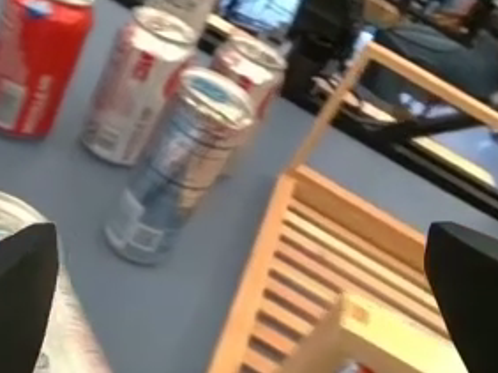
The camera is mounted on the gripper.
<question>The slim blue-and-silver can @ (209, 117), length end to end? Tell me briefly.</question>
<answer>Looks like 138 millimetres.</answer>
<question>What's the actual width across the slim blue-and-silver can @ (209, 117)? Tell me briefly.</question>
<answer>Somewhere near 46 millimetres.</answer>
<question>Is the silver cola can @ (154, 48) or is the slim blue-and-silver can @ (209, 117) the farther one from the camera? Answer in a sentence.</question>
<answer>The silver cola can sits farther back.</answer>
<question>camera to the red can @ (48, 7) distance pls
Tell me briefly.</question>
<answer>Around 391 millimetres.</answer>
